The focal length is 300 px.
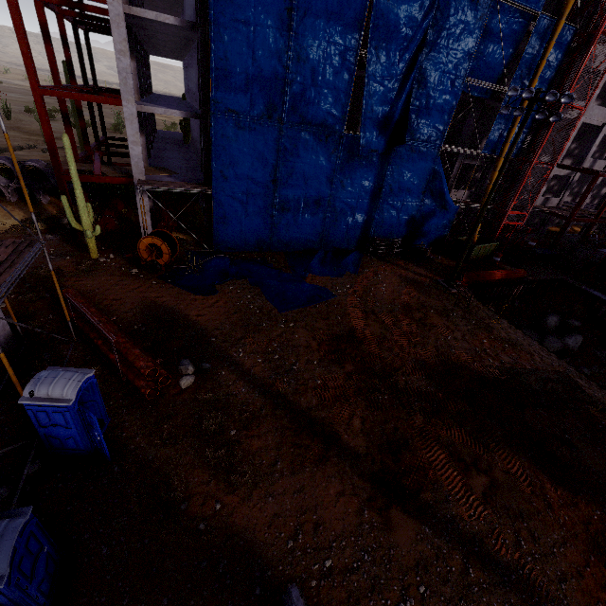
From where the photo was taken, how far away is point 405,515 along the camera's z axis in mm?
8391

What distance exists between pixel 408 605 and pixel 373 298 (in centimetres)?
1353

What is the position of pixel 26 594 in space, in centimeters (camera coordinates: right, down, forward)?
(-483, 507, 528)

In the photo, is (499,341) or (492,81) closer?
(499,341)

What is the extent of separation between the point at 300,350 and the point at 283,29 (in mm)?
15941

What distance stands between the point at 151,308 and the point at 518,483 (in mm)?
15877

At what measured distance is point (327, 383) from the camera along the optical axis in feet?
39.7

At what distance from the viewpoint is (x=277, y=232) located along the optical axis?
21.2m

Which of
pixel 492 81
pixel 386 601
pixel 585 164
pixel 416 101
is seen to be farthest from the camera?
pixel 585 164

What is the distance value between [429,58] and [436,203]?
9.61 m

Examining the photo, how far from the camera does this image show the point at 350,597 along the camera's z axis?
679 cm

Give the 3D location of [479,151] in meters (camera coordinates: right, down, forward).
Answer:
(13.64, -11.67, 23.41)

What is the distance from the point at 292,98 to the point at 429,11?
8.85 meters

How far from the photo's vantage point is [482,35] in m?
19.0

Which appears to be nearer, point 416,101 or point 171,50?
point 416,101

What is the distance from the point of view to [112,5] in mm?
13992

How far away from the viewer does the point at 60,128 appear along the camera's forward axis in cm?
6575

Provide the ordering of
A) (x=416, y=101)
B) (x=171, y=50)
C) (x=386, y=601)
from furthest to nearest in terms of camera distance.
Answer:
(x=171, y=50) → (x=416, y=101) → (x=386, y=601)

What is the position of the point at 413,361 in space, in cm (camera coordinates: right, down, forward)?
(515, 272, 1415)

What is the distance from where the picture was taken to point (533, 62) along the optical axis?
20.6 metres

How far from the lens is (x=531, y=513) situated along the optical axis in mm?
8914

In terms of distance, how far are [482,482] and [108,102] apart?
2352 centimetres

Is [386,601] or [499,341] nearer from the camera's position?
[386,601]
